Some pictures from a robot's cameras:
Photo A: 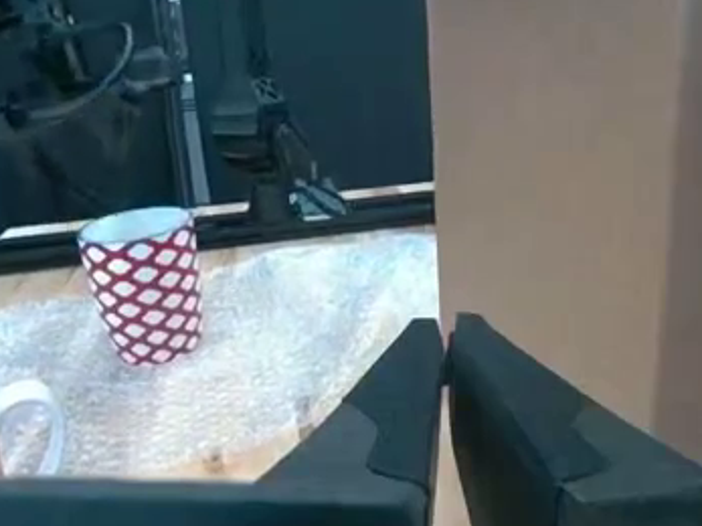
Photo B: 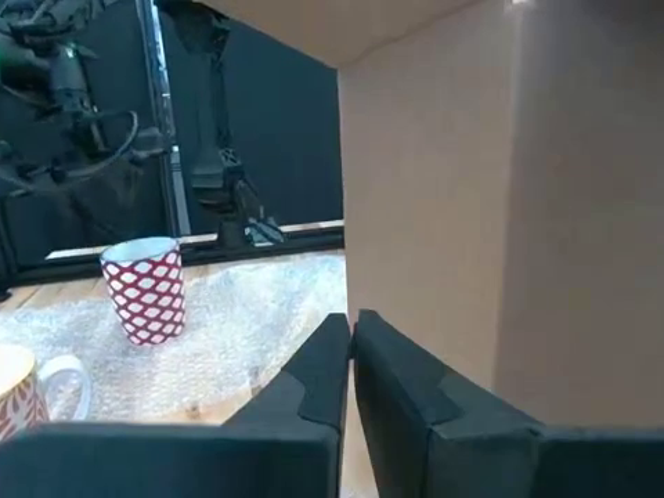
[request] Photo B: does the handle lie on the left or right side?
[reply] left
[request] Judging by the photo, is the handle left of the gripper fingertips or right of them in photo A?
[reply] left
